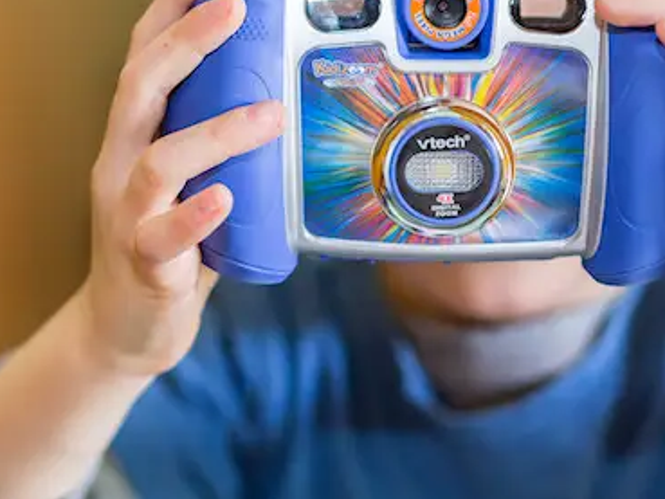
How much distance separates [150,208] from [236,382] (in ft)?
0.59

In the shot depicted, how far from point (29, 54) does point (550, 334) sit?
0.40 meters

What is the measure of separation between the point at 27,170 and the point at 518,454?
393 millimetres

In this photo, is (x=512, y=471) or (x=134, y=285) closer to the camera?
(x=134, y=285)

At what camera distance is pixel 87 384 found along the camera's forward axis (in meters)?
0.48

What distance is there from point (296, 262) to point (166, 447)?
17 cm

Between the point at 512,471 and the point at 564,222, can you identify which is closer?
the point at 564,222

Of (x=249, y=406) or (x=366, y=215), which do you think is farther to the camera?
(x=249, y=406)

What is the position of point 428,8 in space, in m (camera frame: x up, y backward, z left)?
(0.06, -0.41, -0.02)

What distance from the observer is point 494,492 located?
1.82 ft

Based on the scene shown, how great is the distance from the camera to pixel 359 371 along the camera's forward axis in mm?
582

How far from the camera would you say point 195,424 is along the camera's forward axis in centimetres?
58

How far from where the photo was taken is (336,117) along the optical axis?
0.42 metres

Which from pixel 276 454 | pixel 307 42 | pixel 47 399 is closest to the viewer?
pixel 307 42

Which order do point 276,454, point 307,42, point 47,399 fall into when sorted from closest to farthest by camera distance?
point 307,42
point 47,399
point 276,454

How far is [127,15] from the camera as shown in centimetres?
94

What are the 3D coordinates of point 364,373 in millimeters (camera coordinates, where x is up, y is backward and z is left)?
(-44, -580, -11)

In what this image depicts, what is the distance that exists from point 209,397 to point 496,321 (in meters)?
0.11

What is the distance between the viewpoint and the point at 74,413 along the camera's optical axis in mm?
492

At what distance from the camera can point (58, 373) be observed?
0.49 meters

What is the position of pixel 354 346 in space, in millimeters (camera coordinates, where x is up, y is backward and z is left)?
(-35, -587, -8)

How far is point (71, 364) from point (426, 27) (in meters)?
0.16

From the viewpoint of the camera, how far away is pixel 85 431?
50 centimetres
